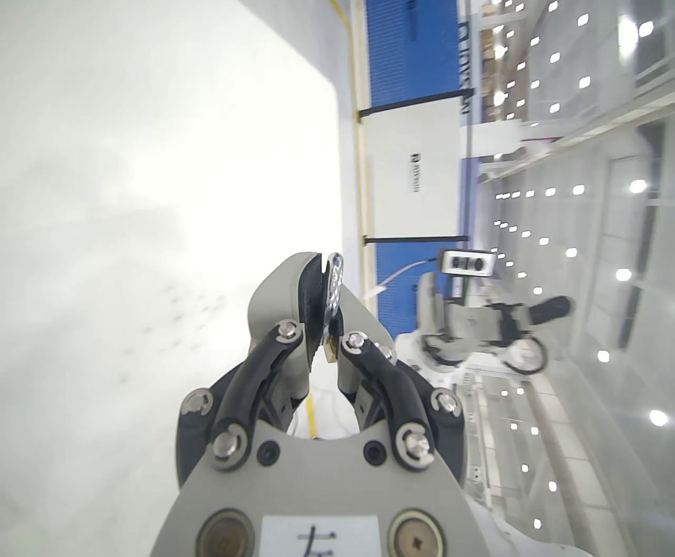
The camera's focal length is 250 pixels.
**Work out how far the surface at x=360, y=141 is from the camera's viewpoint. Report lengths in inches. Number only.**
111.2

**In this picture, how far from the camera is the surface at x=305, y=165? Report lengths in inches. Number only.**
17.4

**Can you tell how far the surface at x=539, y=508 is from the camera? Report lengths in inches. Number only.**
156.2

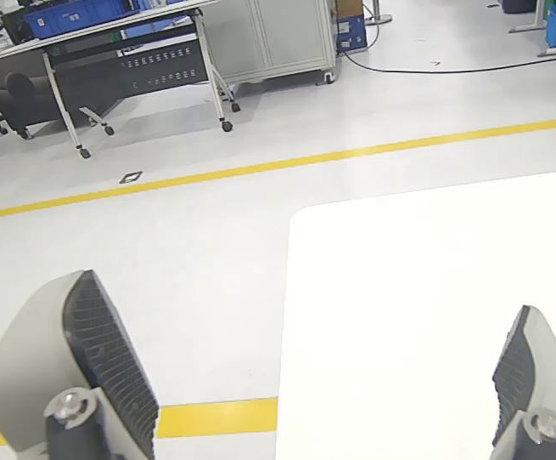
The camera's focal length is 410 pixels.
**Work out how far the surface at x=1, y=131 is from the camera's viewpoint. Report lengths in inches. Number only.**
171.2

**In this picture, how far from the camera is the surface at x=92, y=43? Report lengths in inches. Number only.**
115.8

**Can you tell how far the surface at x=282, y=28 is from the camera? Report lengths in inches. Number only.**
125.8

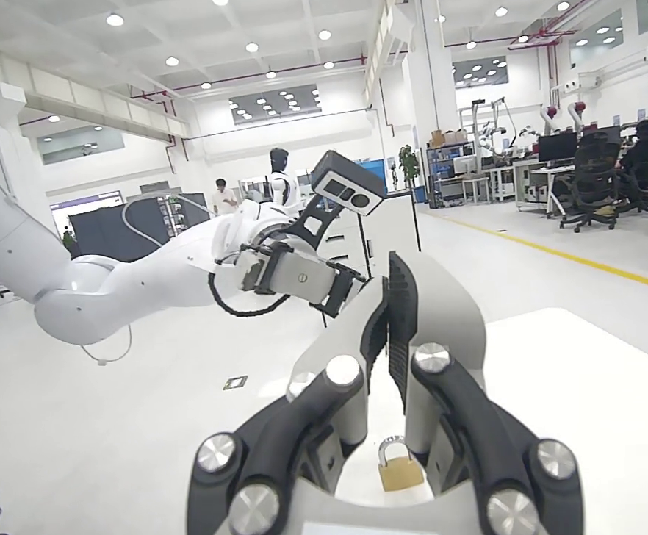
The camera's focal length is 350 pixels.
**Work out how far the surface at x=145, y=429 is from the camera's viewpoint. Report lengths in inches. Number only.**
78.8

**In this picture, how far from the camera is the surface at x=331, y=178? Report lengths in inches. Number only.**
13.0

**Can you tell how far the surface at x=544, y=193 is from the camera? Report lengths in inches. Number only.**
196.6

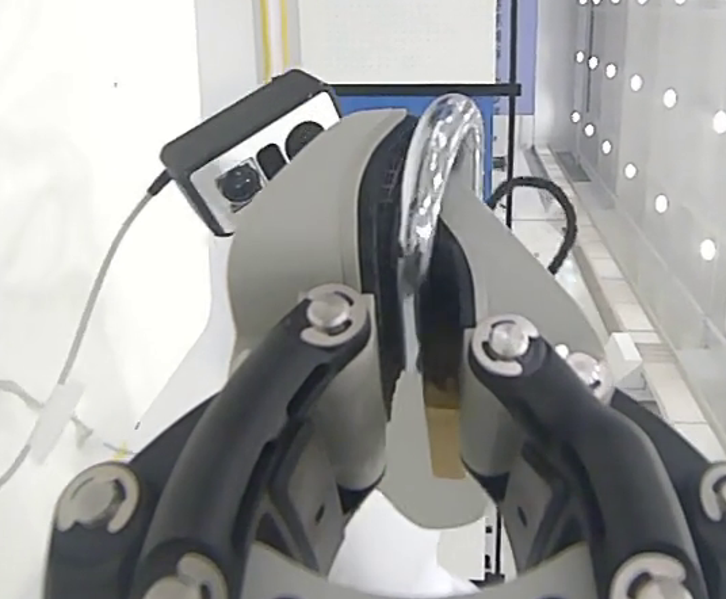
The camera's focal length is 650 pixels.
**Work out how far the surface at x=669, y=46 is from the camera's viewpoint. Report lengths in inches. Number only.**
379.4

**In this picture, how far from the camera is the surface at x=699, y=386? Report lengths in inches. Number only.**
387.6

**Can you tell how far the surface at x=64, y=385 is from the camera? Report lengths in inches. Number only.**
17.9

